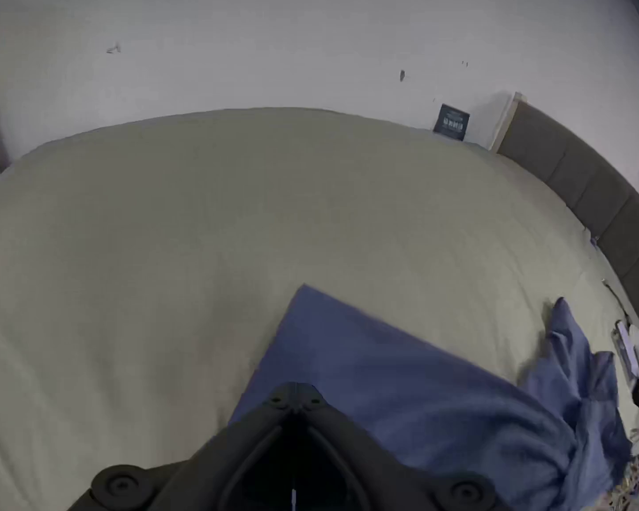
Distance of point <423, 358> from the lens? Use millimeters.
188

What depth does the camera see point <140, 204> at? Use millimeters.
269

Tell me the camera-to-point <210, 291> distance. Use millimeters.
200

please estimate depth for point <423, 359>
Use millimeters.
187

